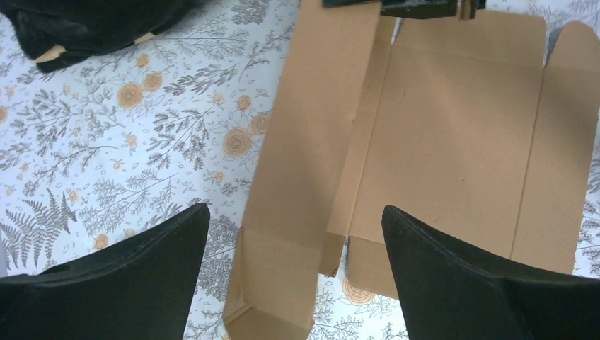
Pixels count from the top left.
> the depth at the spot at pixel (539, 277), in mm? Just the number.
70
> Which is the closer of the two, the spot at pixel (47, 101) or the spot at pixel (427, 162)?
spot at pixel (427, 162)
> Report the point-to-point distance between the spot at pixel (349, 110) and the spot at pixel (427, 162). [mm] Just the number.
214
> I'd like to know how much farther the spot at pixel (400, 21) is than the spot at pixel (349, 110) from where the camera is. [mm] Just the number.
203
